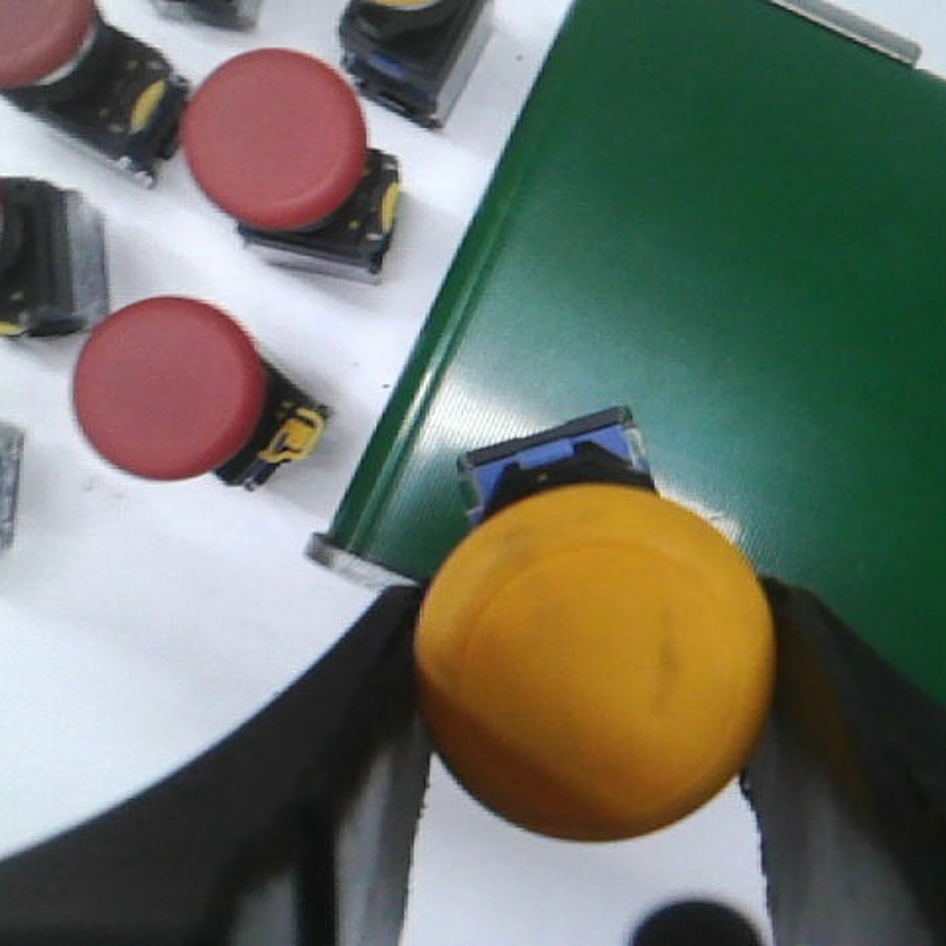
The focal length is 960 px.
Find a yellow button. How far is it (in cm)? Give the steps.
Position in the image: (596, 661)
Opposite edges: (463, 787), (710, 527)
Apparent size = sqrt((710 - 463)**2 + (787 - 527)**2) = 359 px
Physical size ~ 3.9 cm
Depth = focal length * physical size / apparent size = 960 * 3.9 / 359 = 10.4 cm
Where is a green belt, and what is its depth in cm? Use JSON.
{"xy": [889, 395], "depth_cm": 22.0}
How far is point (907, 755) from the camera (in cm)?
7.8
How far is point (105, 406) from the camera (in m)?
0.201
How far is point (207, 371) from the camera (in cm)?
20.2
